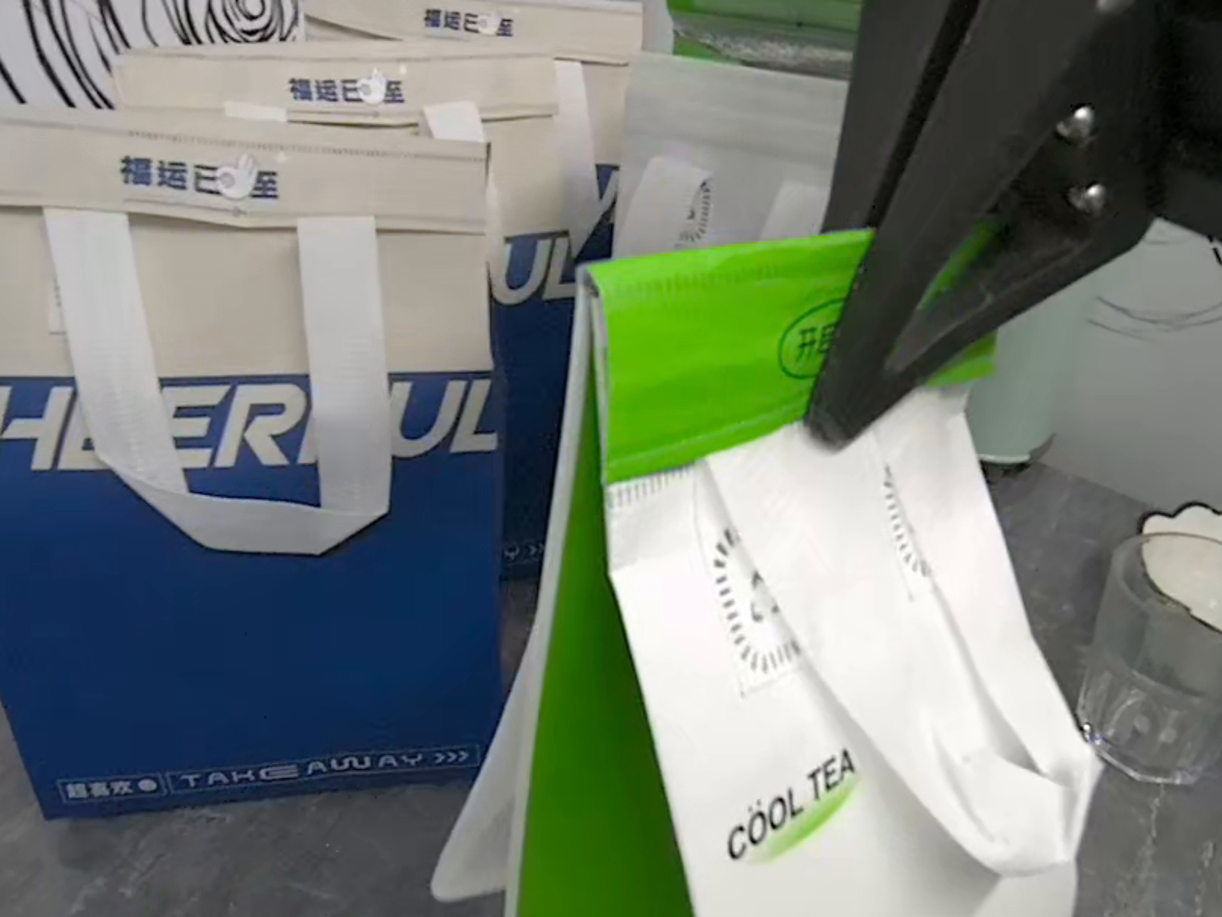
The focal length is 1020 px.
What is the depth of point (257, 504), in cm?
36.3
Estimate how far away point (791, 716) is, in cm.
18.5
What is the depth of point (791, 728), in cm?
18.4
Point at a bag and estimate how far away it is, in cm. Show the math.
Pixel: (200, 294)
Edge pixels: (186, 115), (216, 797)
Size in pixels = √((216 − 186)² + (797 − 115)²) = 683 px
Physical size ≈ 25.5 cm
Depth = focal length × physical size / size in pixels = 1020 × 25.5 / 683 = 38.1 cm
